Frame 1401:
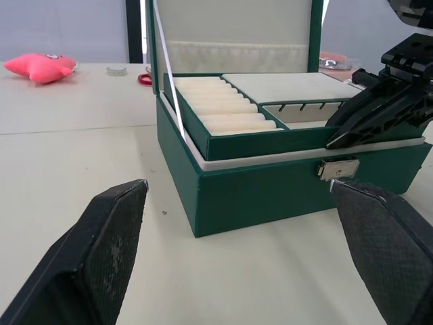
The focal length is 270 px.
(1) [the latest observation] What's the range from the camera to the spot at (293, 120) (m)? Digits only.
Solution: 0.257
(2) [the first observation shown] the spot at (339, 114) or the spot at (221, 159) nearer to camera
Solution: spot at (221, 159)
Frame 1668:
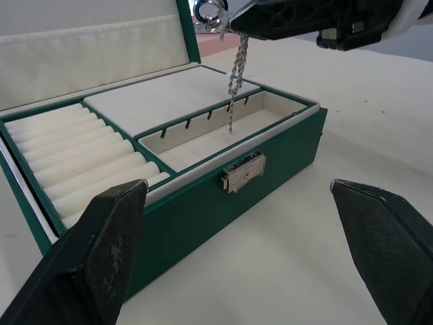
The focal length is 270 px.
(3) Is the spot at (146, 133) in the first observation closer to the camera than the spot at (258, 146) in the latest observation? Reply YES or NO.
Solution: NO
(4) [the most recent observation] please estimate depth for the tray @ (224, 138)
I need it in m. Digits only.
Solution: 0.220
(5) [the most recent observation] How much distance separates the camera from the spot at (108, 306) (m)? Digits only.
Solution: 0.065
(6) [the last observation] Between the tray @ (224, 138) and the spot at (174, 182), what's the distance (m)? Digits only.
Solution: 0.087
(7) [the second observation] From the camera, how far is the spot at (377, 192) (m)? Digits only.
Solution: 0.076
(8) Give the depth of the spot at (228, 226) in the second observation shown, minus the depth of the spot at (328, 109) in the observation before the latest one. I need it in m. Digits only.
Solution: -0.057
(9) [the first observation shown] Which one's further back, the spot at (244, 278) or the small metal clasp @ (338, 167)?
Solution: small metal clasp @ (338, 167)
